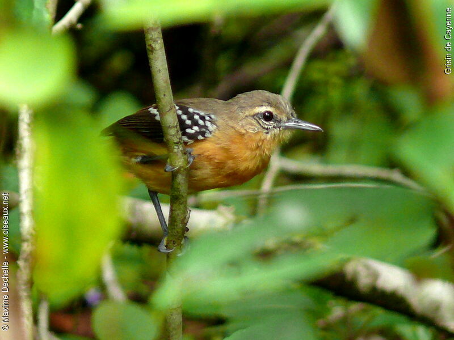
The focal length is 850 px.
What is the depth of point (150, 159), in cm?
34.6
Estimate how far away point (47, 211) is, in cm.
18.3
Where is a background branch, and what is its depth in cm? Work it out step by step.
Location: (289, 93)
Edge pixels: (257, 212), (332, 4)
Size in the image = sqrt((332 - 257)^2 + (212 - 4)^2) = 221 px
Real size: about 12.0 cm
Distance = focal length * real size / size in the image = 850 * 12.0 / 221 = 46.2 cm
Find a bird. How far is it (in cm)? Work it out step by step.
Location: (206, 141)
Edge pixels: (123, 161), (320, 127)
Size in the image = sqrt((320 - 123)^2 + (161 - 127)^2) = 200 px
Real size: about 8.5 cm
Distance = focal length * real size / size in the image = 850 * 8.5 / 200 = 36.1 cm
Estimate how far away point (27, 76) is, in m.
0.177
